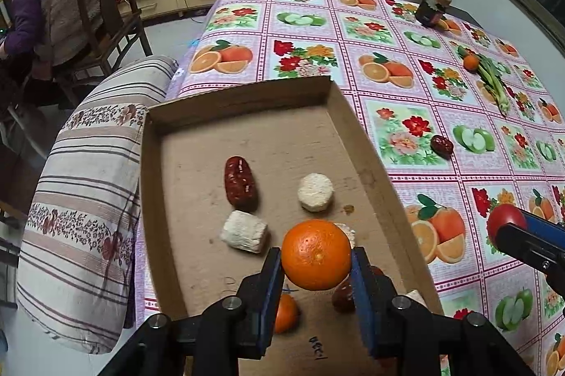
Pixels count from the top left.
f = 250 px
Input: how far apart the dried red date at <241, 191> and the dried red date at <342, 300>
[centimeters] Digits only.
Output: 12.0
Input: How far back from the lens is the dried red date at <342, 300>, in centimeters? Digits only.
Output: 18.7
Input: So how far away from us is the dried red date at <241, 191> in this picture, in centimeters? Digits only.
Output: 20.4
